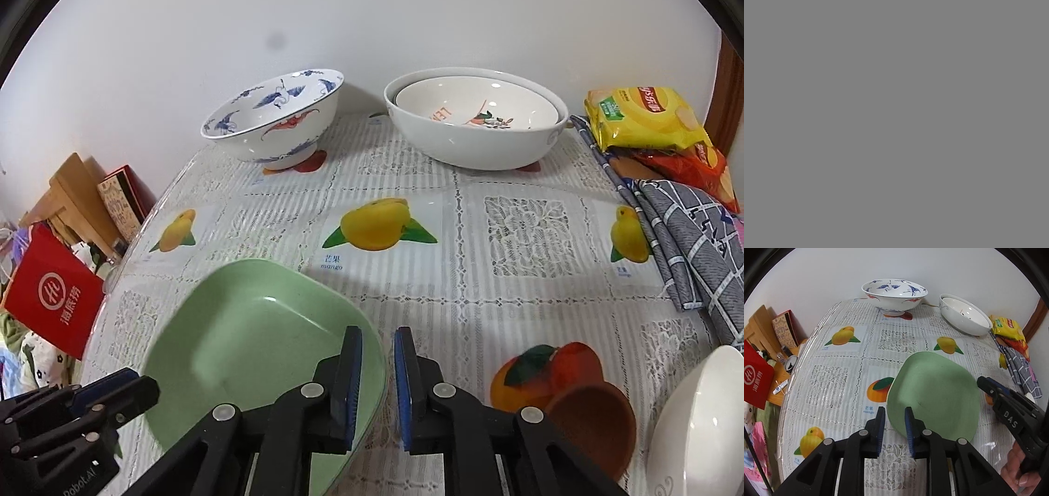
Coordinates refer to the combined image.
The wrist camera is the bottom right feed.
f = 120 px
**Question:** Now determine: the spot at (x=945, y=435) or the spot at (x=920, y=286), which is farther from the camera?
**Answer:** The spot at (x=920, y=286).

**Question:** I want to know how far the spot at (x=960, y=381) is from the camera.
**Answer:** 17.4 cm.

**Question:** Between the spot at (x=814, y=404) and the spot at (x=887, y=346), which is nearer the lens?
**Answer:** The spot at (x=814, y=404).

**Question:** What's the as-the-crow-flies distance from the spot at (x=860, y=434) to the spot at (x=920, y=286)?
**Answer:** 38.9 cm.

